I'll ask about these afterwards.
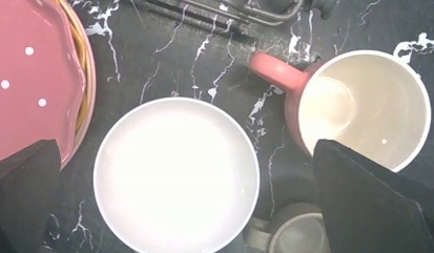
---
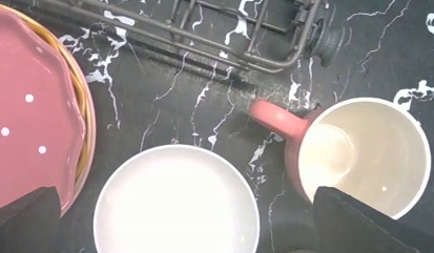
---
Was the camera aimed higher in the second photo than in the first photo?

Yes.

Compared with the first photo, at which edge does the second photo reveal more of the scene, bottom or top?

Top.

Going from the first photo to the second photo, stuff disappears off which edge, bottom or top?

Bottom.

